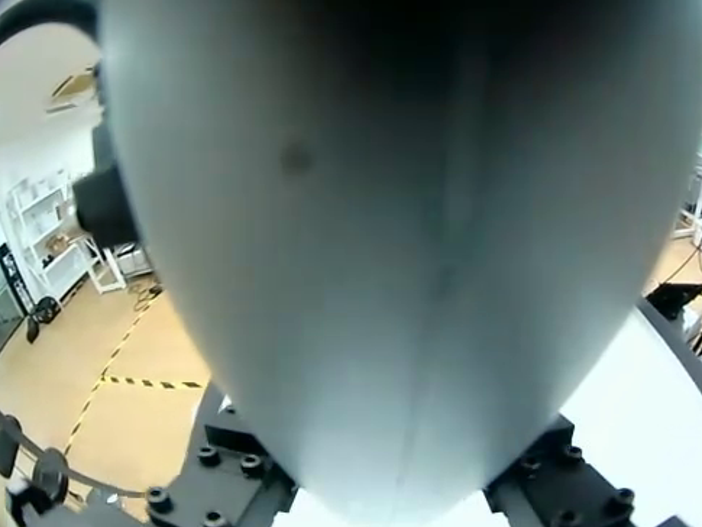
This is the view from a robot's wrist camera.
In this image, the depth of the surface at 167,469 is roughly 0.942 m.
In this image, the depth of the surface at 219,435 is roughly 0.070 m.
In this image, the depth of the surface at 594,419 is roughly 0.203 m.
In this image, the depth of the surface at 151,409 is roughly 1.254 m.
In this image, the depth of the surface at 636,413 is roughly 0.183 m.
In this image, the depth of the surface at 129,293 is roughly 2.535 m.
